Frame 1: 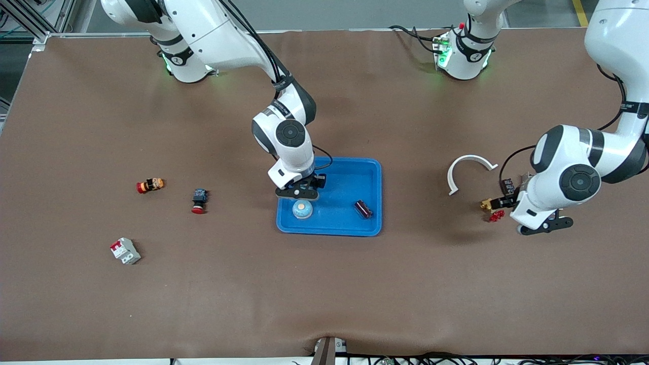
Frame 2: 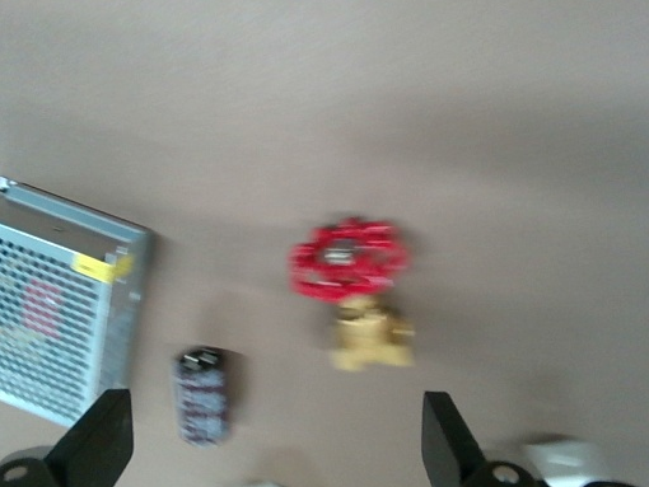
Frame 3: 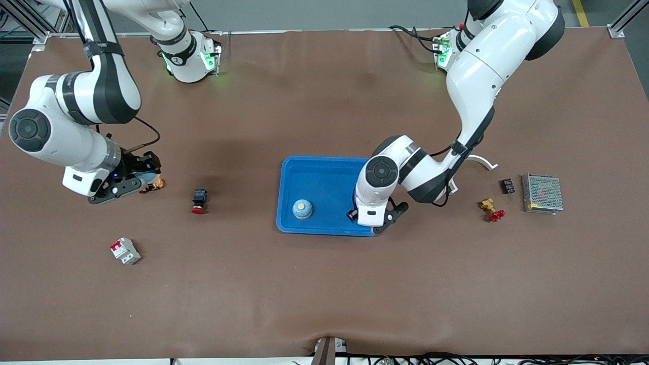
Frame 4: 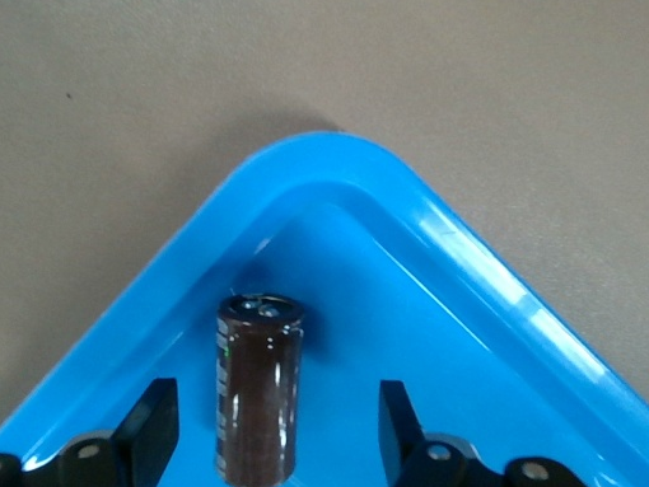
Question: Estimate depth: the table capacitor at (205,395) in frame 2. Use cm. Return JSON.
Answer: {"estimate_cm": 26.2}

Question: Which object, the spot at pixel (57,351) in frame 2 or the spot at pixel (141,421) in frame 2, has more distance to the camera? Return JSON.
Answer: {"estimate": "spot at pixel (141,421) in frame 2"}

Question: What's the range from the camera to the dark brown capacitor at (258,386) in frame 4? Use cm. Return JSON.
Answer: {"estimate_cm": 15.8}

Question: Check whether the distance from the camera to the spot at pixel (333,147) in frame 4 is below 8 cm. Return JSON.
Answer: {"estimate": false}

